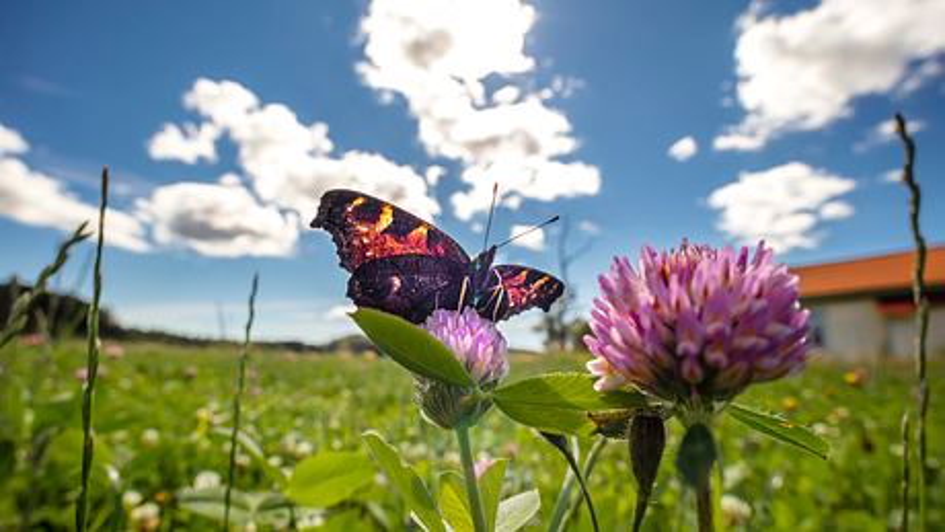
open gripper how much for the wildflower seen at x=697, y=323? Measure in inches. 1.1 inches
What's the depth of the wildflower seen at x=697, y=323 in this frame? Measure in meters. 0.134 meters
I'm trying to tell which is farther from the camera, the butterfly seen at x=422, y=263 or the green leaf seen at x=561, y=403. the butterfly
